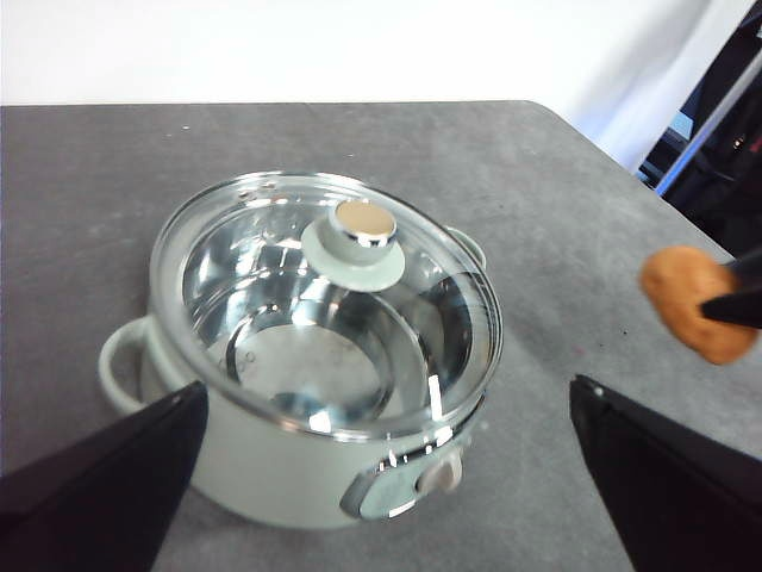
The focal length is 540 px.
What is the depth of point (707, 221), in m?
1.552
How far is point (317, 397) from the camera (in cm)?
45.2
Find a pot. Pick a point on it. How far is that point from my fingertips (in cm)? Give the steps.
Where the fingertips would meet: pixel (389, 396), depth ≈ 13.3 cm
Pot: pixel (237, 476), depth ≈ 32.6 cm
Ahead = object depth − fingertip depth = 32.6 − 13.3 = 19.3 cm
Right of the fingertips ≈ -9.1 cm
Down from the fingertips ≈ 8.7 cm
Distance = √(ahead² + right² + down²) = √(19.3² + (-9.1)² + 8.7²) = 23.0 cm
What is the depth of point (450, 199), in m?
0.761
